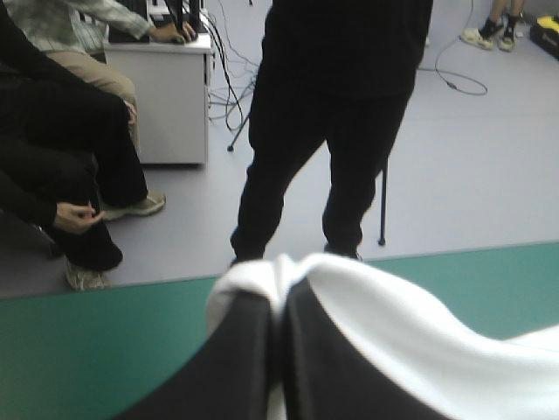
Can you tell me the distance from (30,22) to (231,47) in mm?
1728

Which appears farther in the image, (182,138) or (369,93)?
(182,138)

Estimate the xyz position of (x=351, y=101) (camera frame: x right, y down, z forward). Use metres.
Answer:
(0.188, -0.218, 1.077)

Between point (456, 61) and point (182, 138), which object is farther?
point (456, 61)

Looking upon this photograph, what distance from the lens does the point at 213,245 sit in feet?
5.858

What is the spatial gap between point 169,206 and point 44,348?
4.675ft

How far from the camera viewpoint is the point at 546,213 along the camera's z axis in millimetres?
2024

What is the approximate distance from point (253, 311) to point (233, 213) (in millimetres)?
1864

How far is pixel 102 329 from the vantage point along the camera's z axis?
563 mm

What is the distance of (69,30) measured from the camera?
1.513m

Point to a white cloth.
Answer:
[281, 293]

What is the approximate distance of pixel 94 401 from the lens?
494 millimetres

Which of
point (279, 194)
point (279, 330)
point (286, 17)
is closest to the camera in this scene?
point (279, 330)

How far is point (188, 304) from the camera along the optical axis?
0.602 metres

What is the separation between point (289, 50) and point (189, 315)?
2.188 ft

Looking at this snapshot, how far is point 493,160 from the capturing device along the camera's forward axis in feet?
7.590

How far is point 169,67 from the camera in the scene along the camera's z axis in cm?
176.0

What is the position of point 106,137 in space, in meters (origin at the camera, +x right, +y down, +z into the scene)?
(-0.546, -0.164, 1.405)
